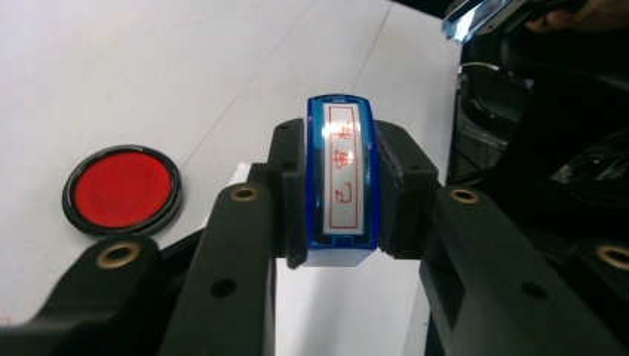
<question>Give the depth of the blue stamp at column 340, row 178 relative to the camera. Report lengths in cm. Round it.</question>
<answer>10</answer>
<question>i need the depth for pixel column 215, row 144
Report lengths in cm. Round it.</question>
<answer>25</answer>
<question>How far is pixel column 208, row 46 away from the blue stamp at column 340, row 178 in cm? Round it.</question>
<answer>28</answer>
